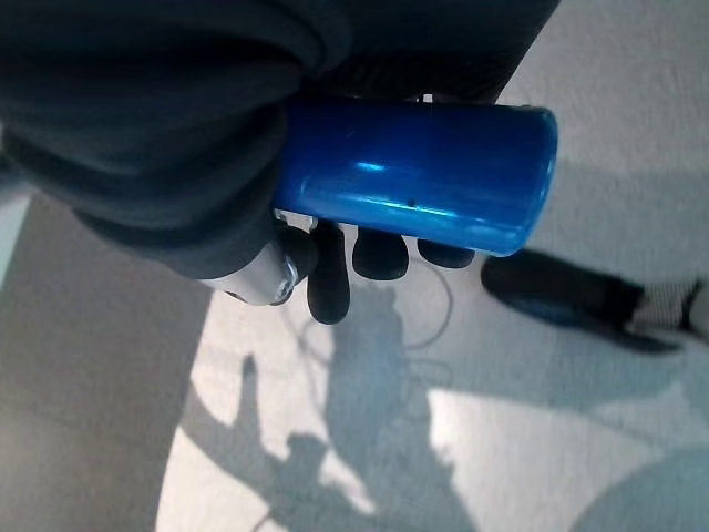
Behind the surface at (206, 273), at a greater camera distance, sits the surface at (214, 426), by 0.362 meters.
Of the surface at (376, 195) and the surface at (639, 278), the one farther from the camera is the surface at (639, 278).
In this image, the depth of the surface at (71, 80) is roughly 0.040 meters.
Seen from the camera, the surface at (468, 468) lies at a depth of 0.394 meters.
Judging by eye, the surface at (571, 480) is 0.377 meters from the camera.
